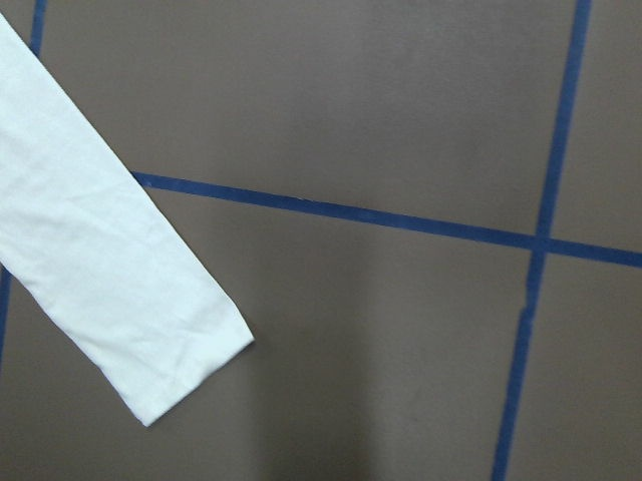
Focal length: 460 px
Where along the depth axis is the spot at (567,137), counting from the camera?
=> About 31.5 cm
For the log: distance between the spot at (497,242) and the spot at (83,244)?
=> About 31.2 cm
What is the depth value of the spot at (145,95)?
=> About 35.5 cm
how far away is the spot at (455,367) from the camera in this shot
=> About 33.0 cm
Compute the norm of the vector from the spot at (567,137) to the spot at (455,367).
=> About 17.6 cm
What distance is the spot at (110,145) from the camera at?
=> About 36.1 cm
